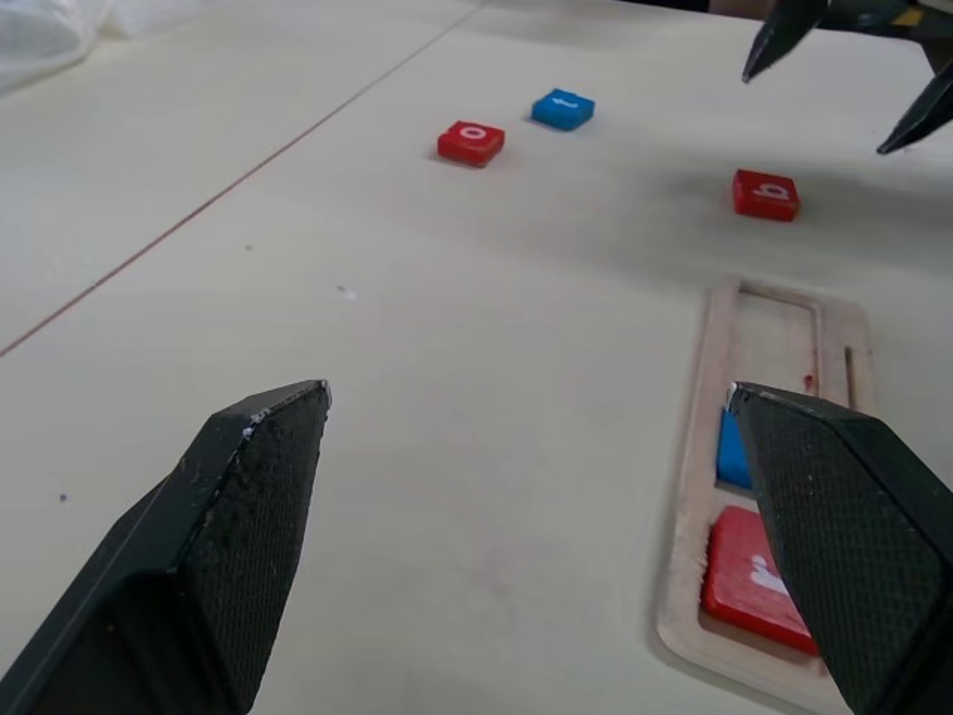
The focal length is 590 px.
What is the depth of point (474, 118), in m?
0.374
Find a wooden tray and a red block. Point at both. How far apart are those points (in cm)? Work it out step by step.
Wooden tray: pixel (782, 338), depth ≈ 23.3 cm
Red block: pixel (763, 194), depth ≈ 30.2 cm
Gap in the image plane ≈ 8.3 cm
Depth gap = 30.2 - 23.3 = 6.9 cm
Distance = sqrt(gap in the image plane^2 + depth gap^2) = sqrt(8.3^2 + 6.9^2) = 10.8 cm
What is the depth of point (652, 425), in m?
0.201
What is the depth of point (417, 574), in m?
0.160
